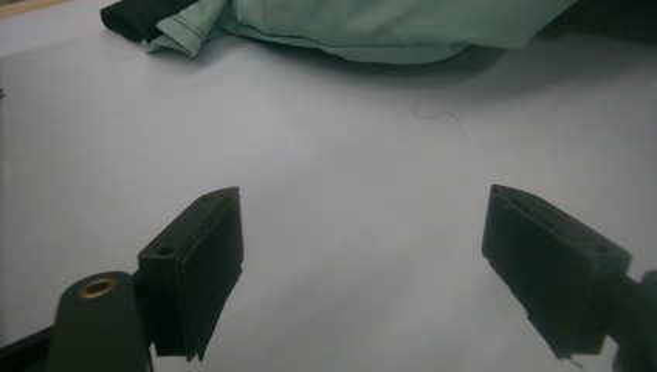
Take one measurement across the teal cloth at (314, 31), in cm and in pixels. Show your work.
Physical size ≈ 22.4 cm
Endpoints: (163, 31), (536, 31)
Size in pixels = 536 - 163 = 373 px
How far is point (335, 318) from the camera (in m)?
0.121
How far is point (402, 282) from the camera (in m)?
0.128
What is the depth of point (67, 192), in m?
0.162
